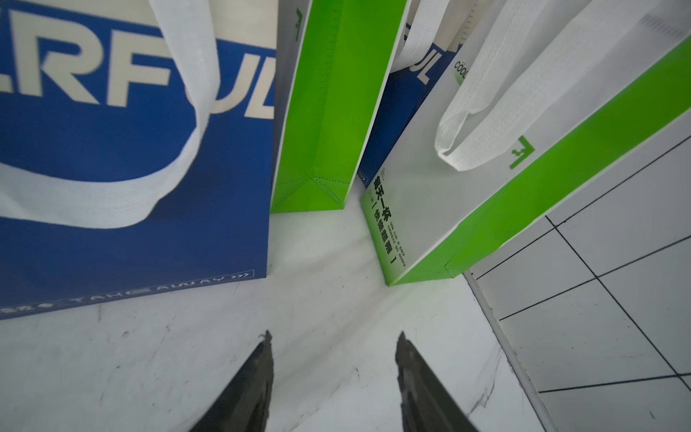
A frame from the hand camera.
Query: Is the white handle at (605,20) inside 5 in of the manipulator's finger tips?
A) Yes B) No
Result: B
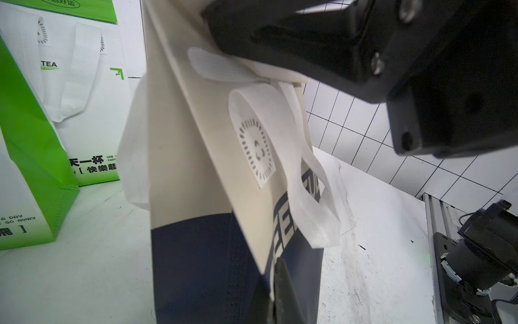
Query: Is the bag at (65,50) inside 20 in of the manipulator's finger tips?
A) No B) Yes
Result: B
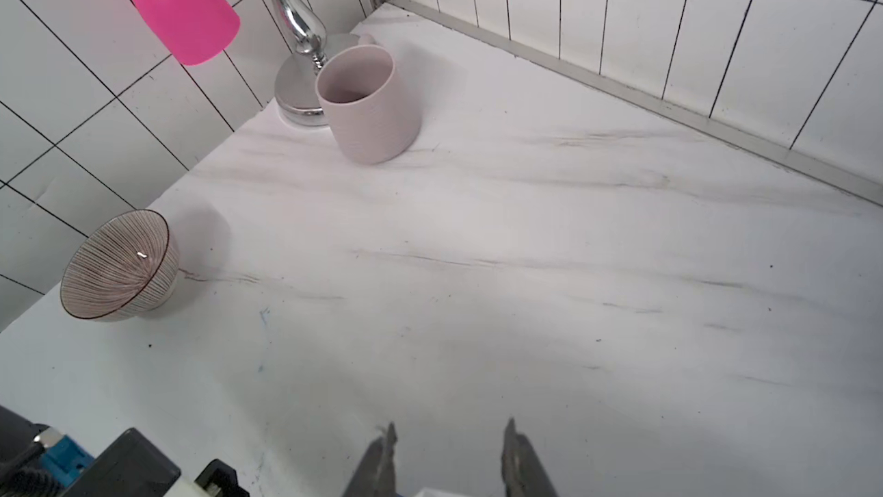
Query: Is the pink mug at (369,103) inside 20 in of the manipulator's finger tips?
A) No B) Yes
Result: B
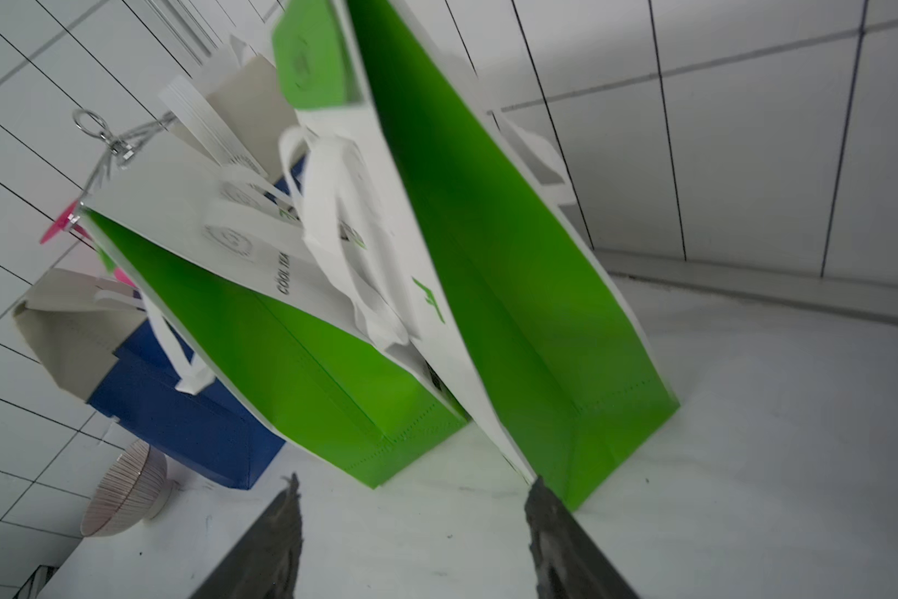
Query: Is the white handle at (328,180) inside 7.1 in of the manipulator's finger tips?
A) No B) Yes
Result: B
